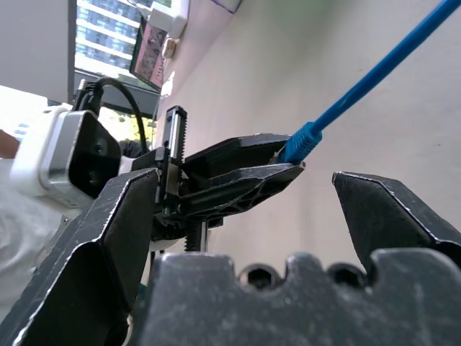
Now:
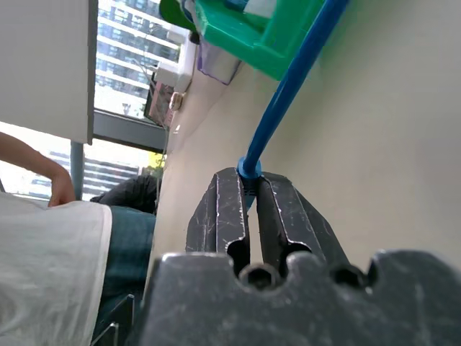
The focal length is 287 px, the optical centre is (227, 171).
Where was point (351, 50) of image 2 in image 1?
out of view
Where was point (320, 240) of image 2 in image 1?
on the gripper
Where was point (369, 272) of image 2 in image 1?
on the gripper
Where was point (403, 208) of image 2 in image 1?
[424, 46]
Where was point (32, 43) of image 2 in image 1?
out of view
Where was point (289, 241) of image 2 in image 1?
on the gripper
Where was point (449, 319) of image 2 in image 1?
on the gripper
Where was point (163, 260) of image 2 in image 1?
on the gripper
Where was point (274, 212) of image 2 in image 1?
on the gripper
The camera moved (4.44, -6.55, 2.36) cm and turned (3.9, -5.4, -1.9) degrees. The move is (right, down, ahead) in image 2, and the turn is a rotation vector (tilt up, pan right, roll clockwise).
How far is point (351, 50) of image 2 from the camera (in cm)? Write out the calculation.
Same point in image 1: out of view, so can't triangulate
Depth by eye ≈ 16.6 cm
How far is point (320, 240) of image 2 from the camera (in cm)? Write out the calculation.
Same point in image 1: it moves with the camera, so can't triangulate
Depth by eye ≈ 6.5 cm
